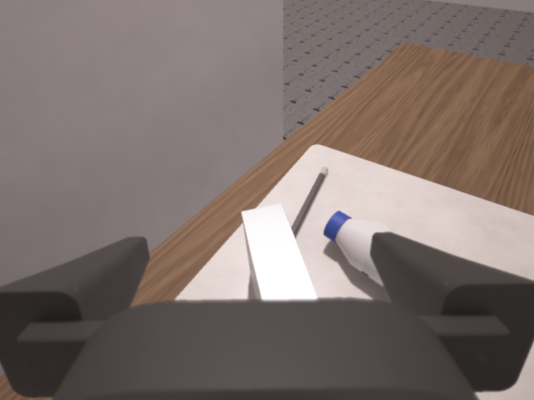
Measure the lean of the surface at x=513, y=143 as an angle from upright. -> 90°
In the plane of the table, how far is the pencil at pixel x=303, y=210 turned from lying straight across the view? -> 65°
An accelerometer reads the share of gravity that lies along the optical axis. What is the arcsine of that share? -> 47°
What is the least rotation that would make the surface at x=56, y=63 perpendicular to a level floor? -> 0°
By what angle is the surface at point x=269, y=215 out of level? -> 0°
